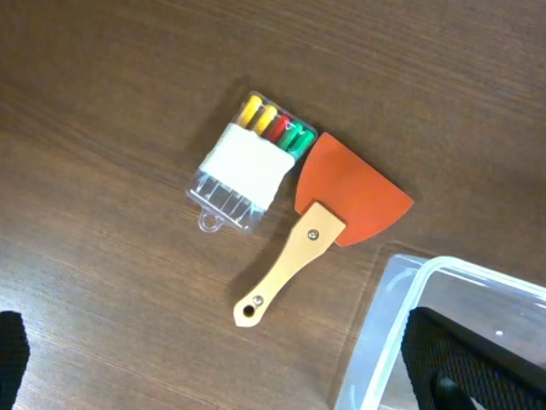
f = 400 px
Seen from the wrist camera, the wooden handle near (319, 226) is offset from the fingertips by 8.9 centimetres to the right.
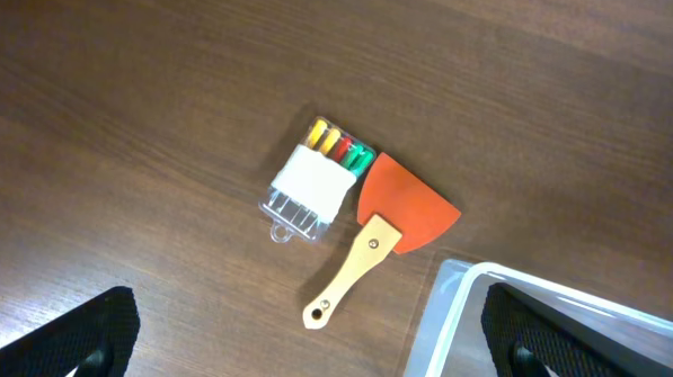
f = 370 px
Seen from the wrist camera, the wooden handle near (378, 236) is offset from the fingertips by 6.4 centimetres to the right.
